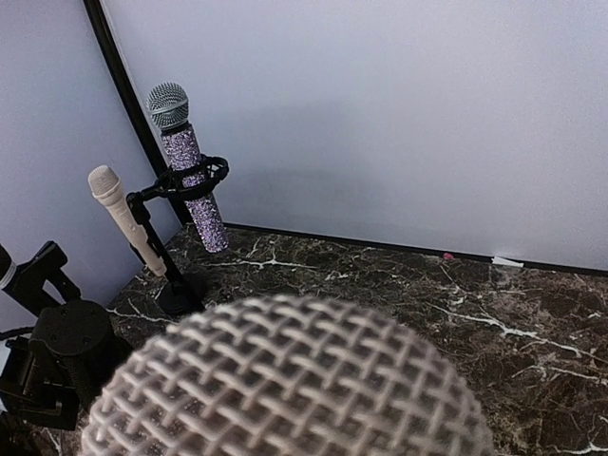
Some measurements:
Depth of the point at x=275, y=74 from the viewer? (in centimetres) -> 53.6 cm
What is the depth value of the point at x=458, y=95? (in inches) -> 16.4 in
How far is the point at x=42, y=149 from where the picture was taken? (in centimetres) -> 56.4 cm
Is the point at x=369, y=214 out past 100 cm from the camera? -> nope
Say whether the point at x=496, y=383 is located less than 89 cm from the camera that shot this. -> yep
